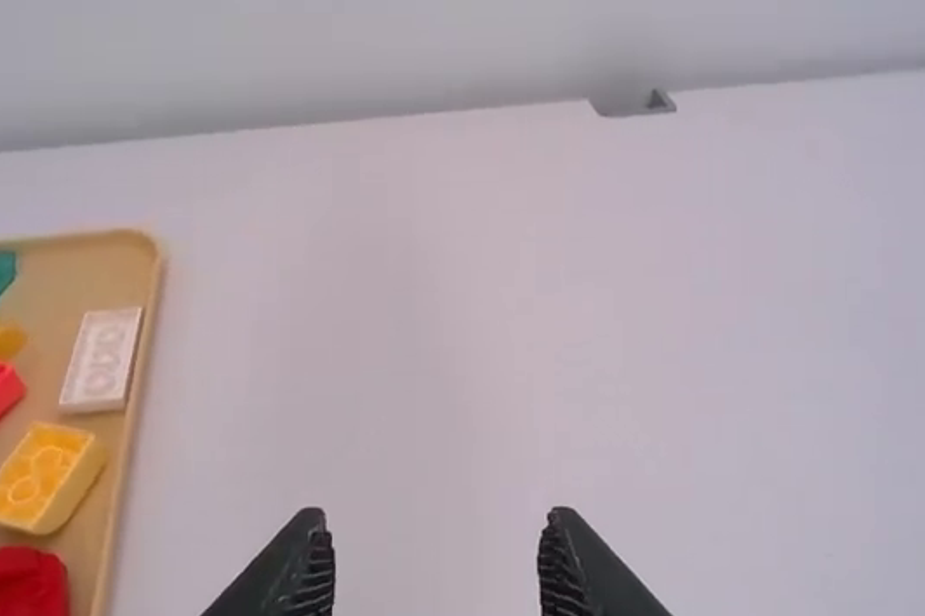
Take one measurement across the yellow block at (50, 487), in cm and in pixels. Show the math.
Real size ≈ 3.8 cm
Edges: (9, 456), (76, 507)
Size in the image = √((76 - 9)² + (507 - 456)²) = 84 px
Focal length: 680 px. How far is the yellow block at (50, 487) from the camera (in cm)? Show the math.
Depth = focal length · real size / size in the image = 680 · 3.8 / 84 = 30.8 cm
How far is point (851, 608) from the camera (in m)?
0.28
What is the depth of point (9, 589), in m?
0.26
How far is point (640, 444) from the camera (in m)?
0.34
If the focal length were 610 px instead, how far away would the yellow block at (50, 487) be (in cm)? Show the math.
Depth = focal length · real size / size in the image = 610 · 3.8 / 84 = 27.6 cm
